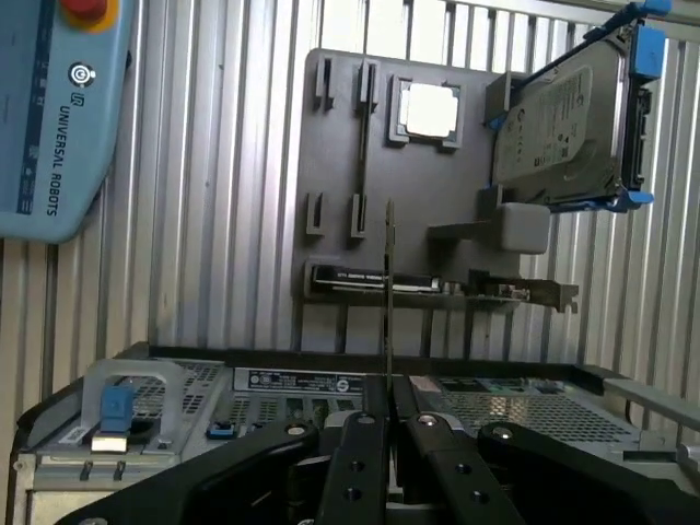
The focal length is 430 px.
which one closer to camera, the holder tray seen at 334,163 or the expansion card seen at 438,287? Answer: expansion card
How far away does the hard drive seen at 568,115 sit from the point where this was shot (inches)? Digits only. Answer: 11
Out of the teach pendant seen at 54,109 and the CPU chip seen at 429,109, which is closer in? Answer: teach pendant
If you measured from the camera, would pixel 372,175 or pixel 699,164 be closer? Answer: pixel 372,175
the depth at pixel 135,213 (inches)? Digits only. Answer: 14
